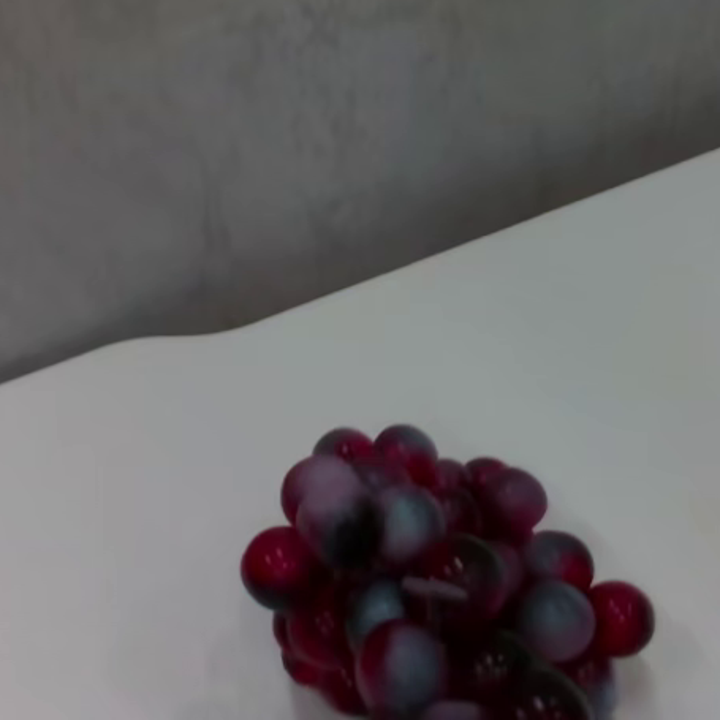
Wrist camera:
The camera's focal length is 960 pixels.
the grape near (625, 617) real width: 14 mm
